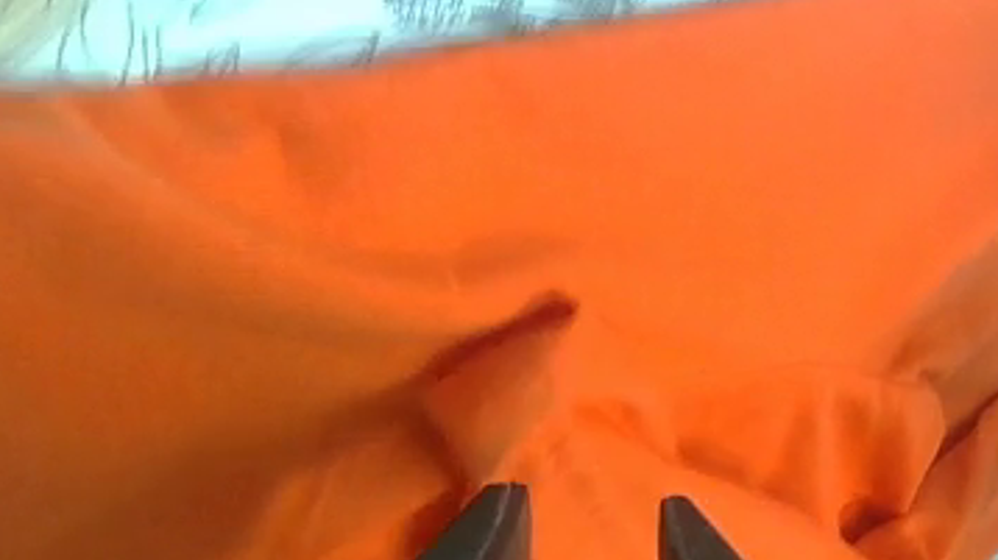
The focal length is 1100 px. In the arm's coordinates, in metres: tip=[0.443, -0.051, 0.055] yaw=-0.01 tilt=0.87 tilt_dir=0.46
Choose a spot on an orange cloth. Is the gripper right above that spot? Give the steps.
Orange cloth: pixel (110, 377)
Spot straight below the gripper: (470, 446)
Error right in the picture ≈ -0.046 m
Error up in the picture ≈ 0.028 m
Picture right, in the arm's axes = (cos(yaw), sin(yaw)) = (cos(-0.01), sin(-0.01)) = (1.000, -0.010)
Picture up, in the arm's axes = (-sin(yaw), cos(yaw)) = (0.010, 1.000)
Move = error right · picture right + error up · picture up = -0.046 · (1.000, -0.010) + 0.028 · (0.010, 1.000) = (-0.046, 0.028) m
Goal = tip + move = (0.443, -0.051) + (-0.046, 0.028) = (0.397, -0.023) m
Length of the move = √((-0.046)² + 0.028²) = 0.054 m
Lined up (within 0.02 m)? 0.054 ≥ 0.02, so no
